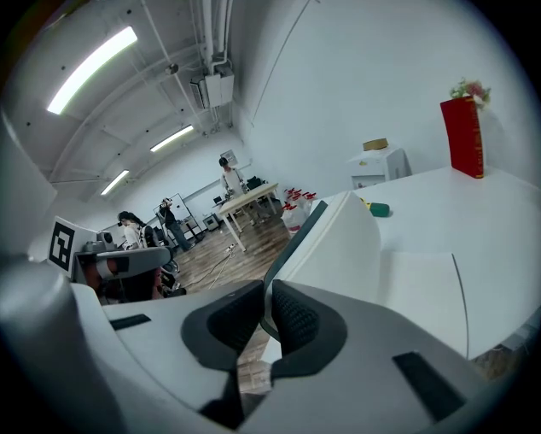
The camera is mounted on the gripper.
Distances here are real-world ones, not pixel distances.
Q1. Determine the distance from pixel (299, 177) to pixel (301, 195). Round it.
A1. 55 centimeters.

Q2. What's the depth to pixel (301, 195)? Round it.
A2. 175 centimeters.

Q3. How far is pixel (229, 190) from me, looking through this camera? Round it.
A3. 279 centimeters.

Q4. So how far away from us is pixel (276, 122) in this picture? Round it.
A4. 179 centimeters.

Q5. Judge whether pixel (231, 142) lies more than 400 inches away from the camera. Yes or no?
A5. No.

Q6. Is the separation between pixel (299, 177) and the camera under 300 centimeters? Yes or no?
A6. Yes.

